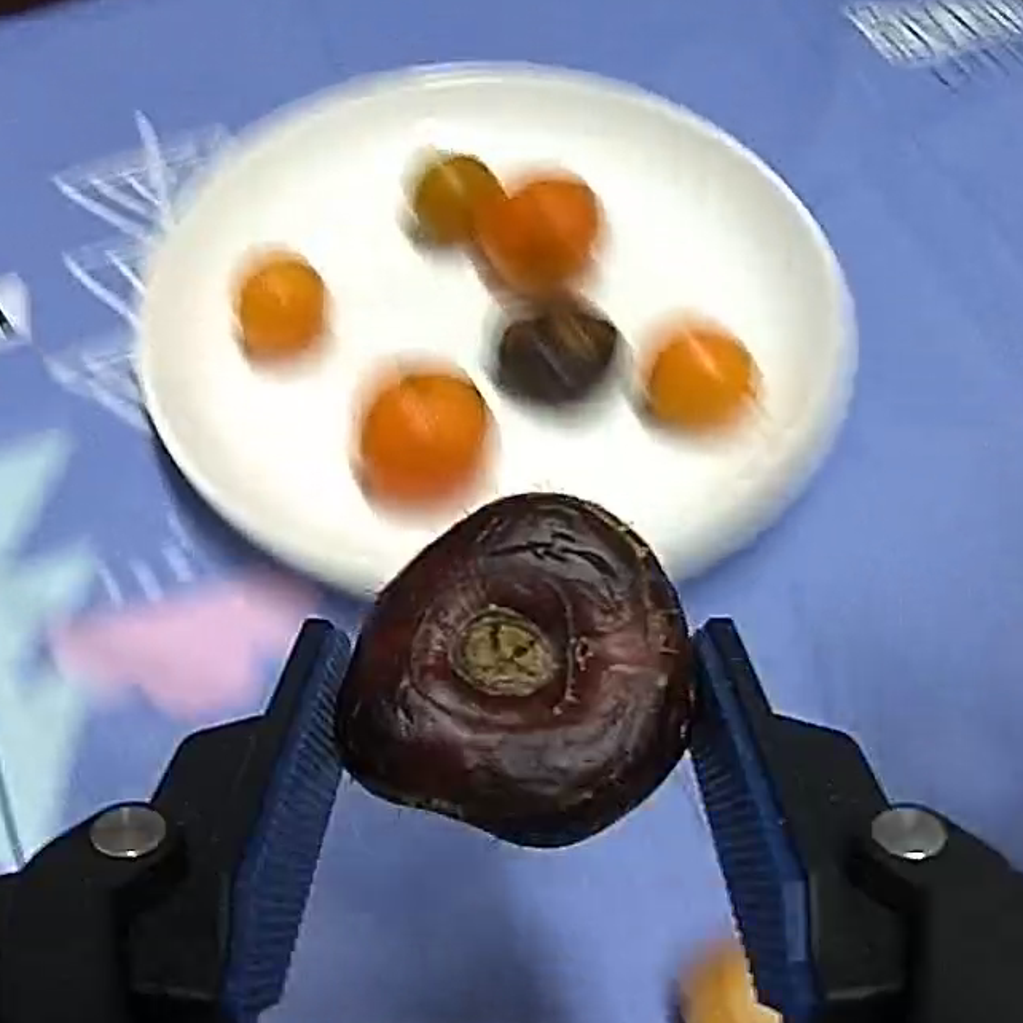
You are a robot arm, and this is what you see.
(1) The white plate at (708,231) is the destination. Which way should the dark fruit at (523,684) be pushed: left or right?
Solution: right
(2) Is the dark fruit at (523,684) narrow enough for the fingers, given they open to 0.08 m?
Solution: yep
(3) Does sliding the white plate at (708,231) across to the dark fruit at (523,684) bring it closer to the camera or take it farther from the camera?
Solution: closer
